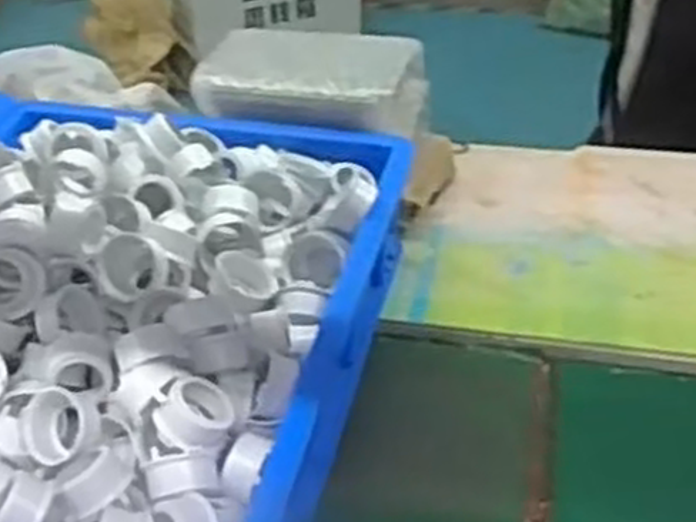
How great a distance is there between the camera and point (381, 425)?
2.894ft

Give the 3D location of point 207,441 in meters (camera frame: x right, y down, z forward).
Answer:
(-0.094, 0.121, 0.712)

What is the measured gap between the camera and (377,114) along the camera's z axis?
3.386 ft

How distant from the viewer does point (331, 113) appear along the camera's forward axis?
1.03 meters

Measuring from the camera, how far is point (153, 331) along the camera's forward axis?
0.75 m

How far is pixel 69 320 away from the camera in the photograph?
811 millimetres

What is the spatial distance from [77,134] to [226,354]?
0.937ft

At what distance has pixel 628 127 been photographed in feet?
5.67

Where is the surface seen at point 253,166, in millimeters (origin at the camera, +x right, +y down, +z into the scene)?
(-88, -86, 988)

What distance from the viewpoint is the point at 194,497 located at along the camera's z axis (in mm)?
674

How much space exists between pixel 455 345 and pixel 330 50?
313 millimetres

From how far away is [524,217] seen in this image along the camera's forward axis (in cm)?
114.5

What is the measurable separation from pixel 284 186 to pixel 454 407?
23.6 centimetres

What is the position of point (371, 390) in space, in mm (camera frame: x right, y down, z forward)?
(19, 110, 924)

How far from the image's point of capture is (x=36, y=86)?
5.975 feet
